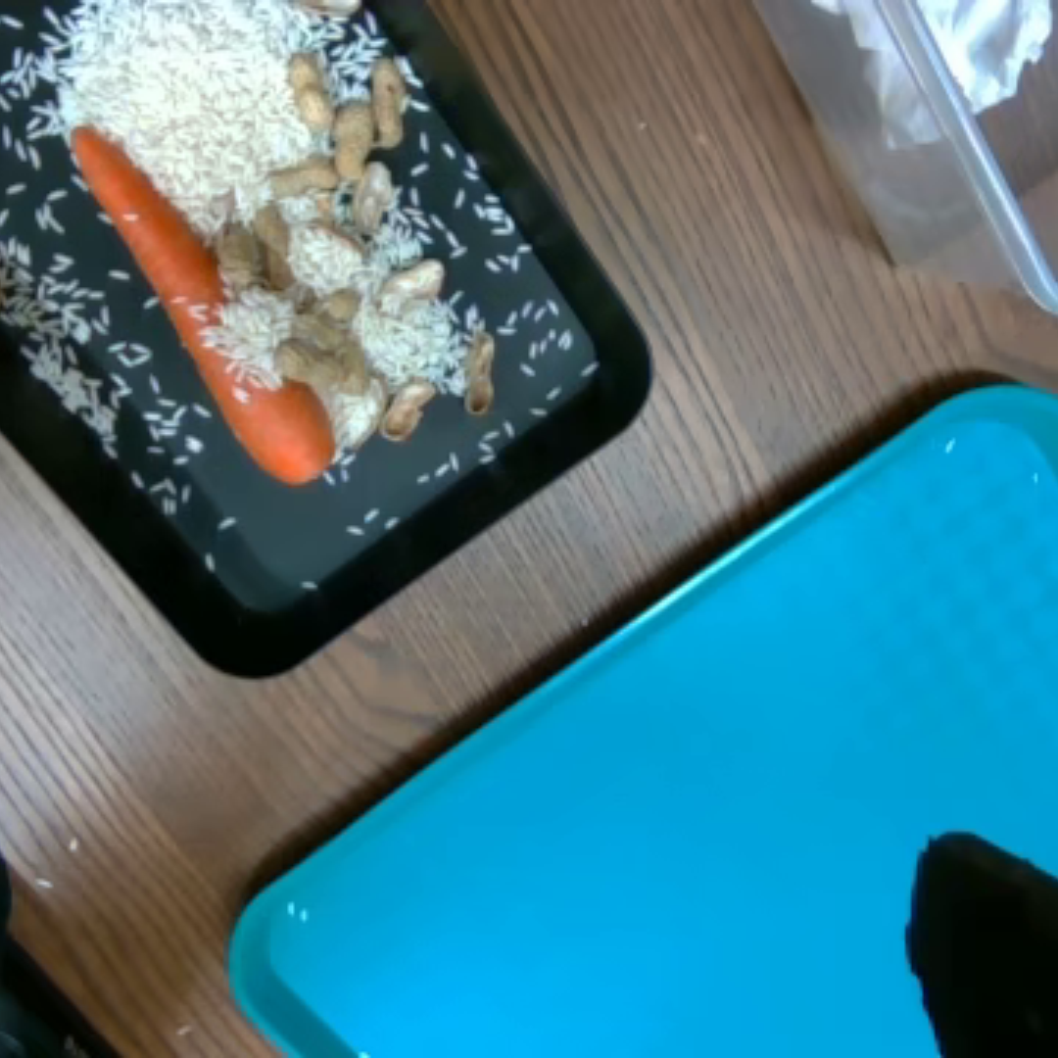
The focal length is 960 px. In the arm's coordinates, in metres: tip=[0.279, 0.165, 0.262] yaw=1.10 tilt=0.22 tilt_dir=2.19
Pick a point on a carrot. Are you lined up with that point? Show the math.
Carrot: at (277, 421)
Spot straight below the gripper: (386, 438)
Gap right in the image ≈ -0.038 m
Gap up in the image ≈ 0.010 m
Image right, in the arm's axes = (cos(yaw), sin(yaw)) = (cos(1.10), sin(1.10)) = (0.454, 0.891)
Image up, in the arm's axes = (-sin(yaw), cos(yaw)) = (-0.891, 0.454)
Move = gap right × image right + gap up × image up = -0.038 × (0.454, 0.891) + 0.010 × (-0.891, 0.454) = (-0.026, -0.029) m
Target = tip + move = (0.279, 0.165) + (-0.026, -0.029) = (0.253, 0.136) m
Length of the move = √((-0.026)² + (-0.029)²) = 0.039 m
Lined up (within 0.02 m)? 0.039 ≥ 0.02, so no
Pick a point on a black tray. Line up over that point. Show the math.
Black tray: at (260, 586)
Spot straight below the gripper: (386, 438)
Gap right in the image ≈ -0.048 m
Gap up in the image ≈ -0.057 m
Image right, in the arm's axes = (cos(yaw), sin(yaw)) = (cos(1.10), sin(1.10)) = (0.454, 0.891)
Image up, in the arm's axes = (-sin(yaw), cos(yaw)) = (-0.891, 0.454)
Move = gap right × image right + gap up × image up = -0.048 × (0.454, 0.891) + (-0.057) × (-0.891, 0.454) = (0.029, -0.069) m
Target = tip + move = (0.279, 0.165) + (0.029, -0.069) = (0.308, 0.096) m
Length of the move = √(0.029² + (-0.069)²) = 0.075 m
Already lined up (within 0.02 m)? 0.075 ≥ 0.02, so no
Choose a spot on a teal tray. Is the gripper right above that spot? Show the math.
Teal tray: at (933, 671)
Spot straight below the gripper: (386, 438)
Gap right in the image ≈ 0.228 m
Gap up in the image ≈ -0.099 m
Image right, in the arm's axes = (cos(yaw), sin(yaw)) = (cos(1.10), sin(1.10)) = (0.454, 0.891)
Image up, in the arm's axes = (-sin(yaw), cos(yaw)) = (-0.891, 0.454)
Move = gap right × image right + gap up × image up = 0.228 × (0.454, 0.891) + (-0.099) × (-0.891, 0.454) = (0.192, 0.158) m
Target = tip + move = (0.279, 0.165) + (0.192, 0.158) = (0.471, 0.323) m
Length of the move = √(0.192² + 0.158²) = 0.249 m
Lined up (within 0.02 m)? 0.249 ≥ 0.02, so no
